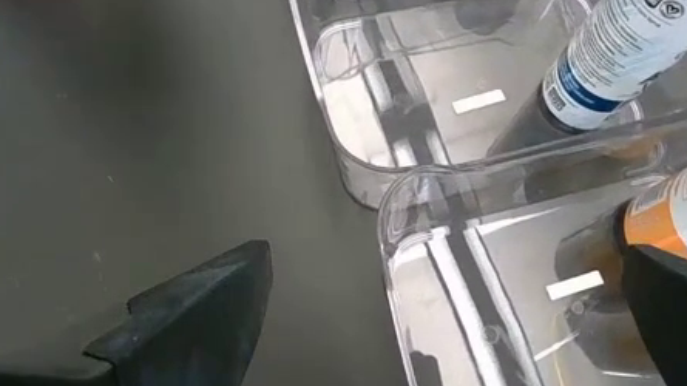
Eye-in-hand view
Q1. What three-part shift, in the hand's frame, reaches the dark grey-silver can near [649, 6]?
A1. Shift 111 millimeters right, 46 millimeters up and 166 millimeters forward.

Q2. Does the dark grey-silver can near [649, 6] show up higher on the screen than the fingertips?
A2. Yes.

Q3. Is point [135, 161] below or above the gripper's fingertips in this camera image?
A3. Point [135, 161] appears above the gripper's fingertips in the camera image.

